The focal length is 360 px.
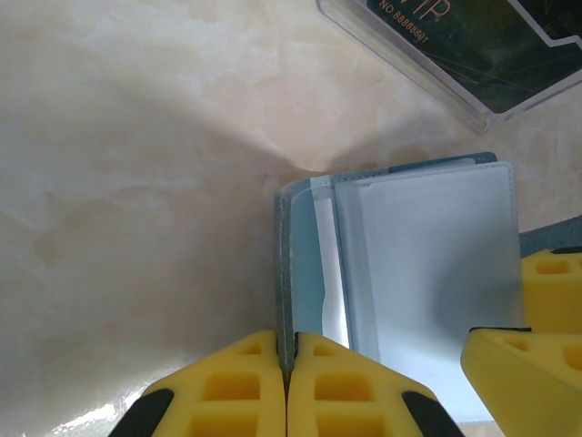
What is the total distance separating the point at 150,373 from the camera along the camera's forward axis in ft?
0.360

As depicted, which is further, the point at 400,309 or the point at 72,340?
the point at 400,309

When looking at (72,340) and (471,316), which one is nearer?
(72,340)

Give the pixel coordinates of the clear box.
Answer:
(427,77)

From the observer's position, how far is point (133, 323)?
107mm

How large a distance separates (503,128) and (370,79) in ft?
0.292

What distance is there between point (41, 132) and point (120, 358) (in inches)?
2.65

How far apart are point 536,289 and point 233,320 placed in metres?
0.104

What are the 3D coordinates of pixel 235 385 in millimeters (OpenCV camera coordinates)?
(-10, 33, 72)

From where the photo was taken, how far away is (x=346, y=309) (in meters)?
0.131

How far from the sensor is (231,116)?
11.8 cm

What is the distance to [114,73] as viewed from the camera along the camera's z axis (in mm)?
102

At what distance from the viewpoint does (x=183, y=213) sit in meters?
0.112

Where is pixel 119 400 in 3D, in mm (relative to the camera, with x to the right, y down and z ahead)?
(-50, 53, 106)

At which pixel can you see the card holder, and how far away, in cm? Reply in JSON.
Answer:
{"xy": [427, 264], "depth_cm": 12.2}

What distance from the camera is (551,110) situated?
0.204 m

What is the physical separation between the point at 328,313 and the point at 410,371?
0.036m

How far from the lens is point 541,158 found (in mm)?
201

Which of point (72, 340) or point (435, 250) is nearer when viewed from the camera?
point (72, 340)
